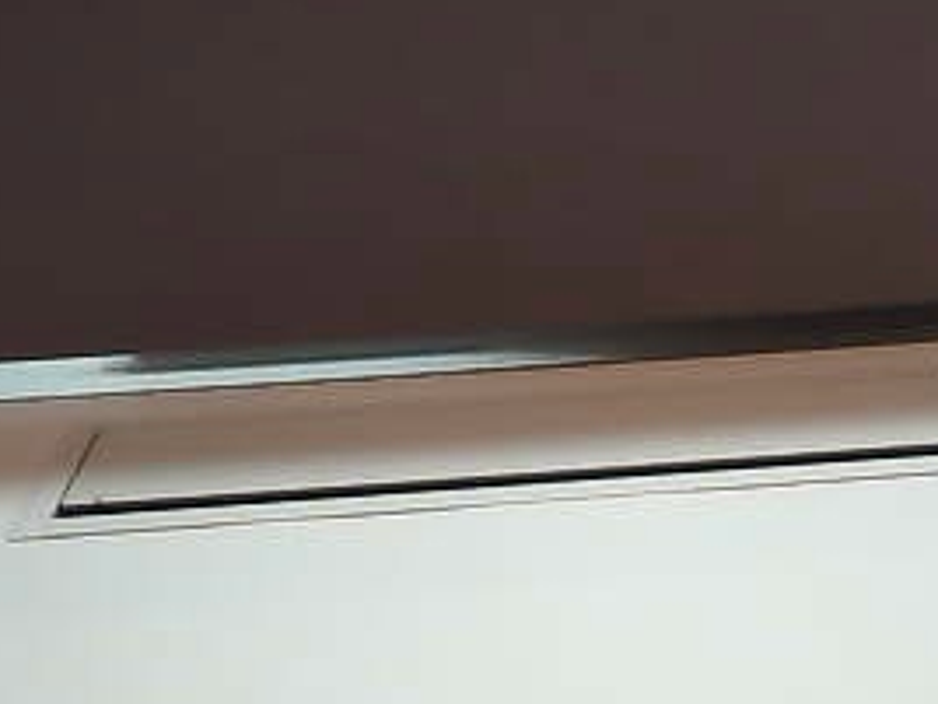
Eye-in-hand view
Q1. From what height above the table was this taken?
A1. approximately 0.245 meters

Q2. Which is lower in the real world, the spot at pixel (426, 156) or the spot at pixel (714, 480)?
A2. the spot at pixel (714, 480)

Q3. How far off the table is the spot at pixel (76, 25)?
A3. approximately 0.166 meters

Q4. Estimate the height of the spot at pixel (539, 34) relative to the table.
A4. approximately 0.153 meters

